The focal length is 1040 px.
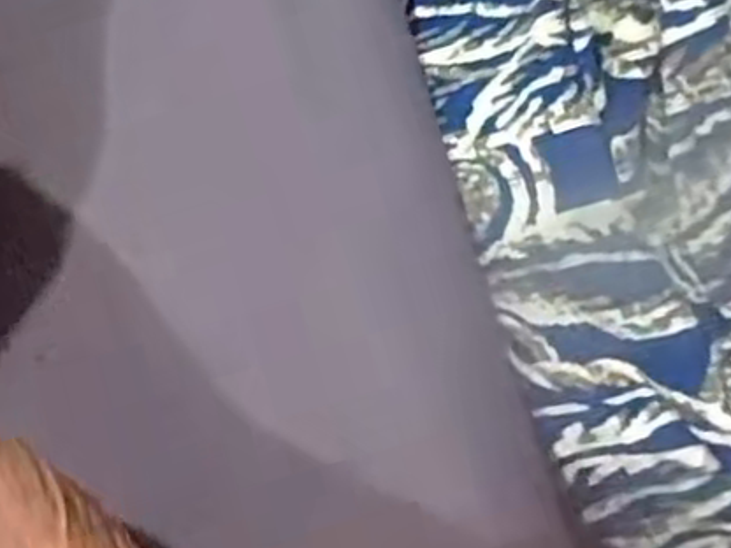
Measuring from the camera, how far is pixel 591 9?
27.0 centimetres

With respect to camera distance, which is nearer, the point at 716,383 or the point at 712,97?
the point at 712,97

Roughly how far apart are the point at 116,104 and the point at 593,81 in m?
0.126

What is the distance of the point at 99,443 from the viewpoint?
0.862 feet

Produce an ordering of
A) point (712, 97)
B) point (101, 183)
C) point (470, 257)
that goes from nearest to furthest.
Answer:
point (712, 97)
point (101, 183)
point (470, 257)

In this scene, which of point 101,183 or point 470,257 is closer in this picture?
point 101,183

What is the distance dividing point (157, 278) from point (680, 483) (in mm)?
156

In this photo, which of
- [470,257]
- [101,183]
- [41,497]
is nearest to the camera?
[41,497]

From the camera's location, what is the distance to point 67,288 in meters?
0.268

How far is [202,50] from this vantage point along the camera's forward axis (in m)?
0.289

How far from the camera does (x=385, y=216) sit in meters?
0.304

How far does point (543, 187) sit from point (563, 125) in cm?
1.8

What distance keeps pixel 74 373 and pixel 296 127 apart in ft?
0.311

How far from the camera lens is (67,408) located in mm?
263

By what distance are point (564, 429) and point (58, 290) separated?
0.489ft

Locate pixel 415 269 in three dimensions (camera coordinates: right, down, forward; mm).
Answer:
(13, -2, 302)

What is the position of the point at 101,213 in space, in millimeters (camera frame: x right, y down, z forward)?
(-71, -16, 273)

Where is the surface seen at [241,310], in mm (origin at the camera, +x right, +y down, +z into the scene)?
(-34, 10, 281)

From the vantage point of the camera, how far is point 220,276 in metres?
0.282

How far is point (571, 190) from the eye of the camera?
0.280 meters

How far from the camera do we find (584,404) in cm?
30.6
